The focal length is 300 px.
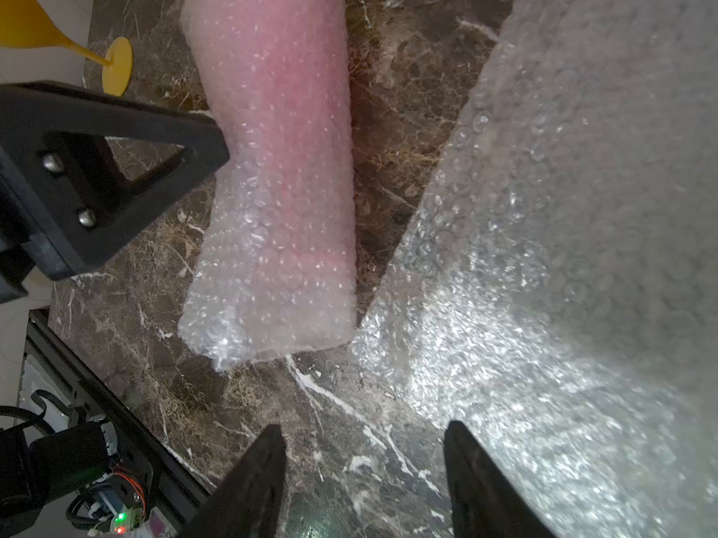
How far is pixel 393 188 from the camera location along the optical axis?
212 millimetres

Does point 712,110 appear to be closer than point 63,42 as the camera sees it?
Yes

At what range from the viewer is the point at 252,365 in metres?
0.273

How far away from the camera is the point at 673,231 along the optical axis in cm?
12.9

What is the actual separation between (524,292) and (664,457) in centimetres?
8.6

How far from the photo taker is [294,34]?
16.1 centimetres

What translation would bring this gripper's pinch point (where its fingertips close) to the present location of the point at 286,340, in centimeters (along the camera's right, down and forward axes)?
(-4.2, -1.3, 7.4)

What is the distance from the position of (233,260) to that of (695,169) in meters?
0.212

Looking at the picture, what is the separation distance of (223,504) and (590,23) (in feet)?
0.760

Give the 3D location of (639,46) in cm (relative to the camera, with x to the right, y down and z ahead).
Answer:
(13.1, -9.7, 13.8)

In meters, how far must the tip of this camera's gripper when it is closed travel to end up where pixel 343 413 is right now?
0.142

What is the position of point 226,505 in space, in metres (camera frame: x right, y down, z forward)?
(-0.028, 0.047, 0.064)

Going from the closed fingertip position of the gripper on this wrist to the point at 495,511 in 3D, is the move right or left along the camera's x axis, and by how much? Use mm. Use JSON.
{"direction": "right", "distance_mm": 26}

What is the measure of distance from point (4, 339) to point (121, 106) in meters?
0.640

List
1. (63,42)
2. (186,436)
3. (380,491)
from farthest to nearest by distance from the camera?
1. (63,42)
2. (186,436)
3. (380,491)

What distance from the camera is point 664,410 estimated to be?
13.1 centimetres

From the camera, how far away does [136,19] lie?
377mm

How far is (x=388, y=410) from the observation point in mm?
210

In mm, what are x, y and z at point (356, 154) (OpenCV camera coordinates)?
(-1, -80, 226)

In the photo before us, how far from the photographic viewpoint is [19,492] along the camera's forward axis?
28.6 centimetres

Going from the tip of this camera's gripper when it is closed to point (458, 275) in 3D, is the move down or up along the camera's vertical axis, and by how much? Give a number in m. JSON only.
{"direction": "up", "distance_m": 0.047}

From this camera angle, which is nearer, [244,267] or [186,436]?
[244,267]

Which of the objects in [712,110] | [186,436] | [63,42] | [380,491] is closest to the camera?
[712,110]

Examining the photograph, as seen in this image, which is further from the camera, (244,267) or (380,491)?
(380,491)

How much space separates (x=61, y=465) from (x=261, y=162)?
1.293ft

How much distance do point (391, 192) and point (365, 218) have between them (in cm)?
2.6

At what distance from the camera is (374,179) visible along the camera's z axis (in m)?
0.219
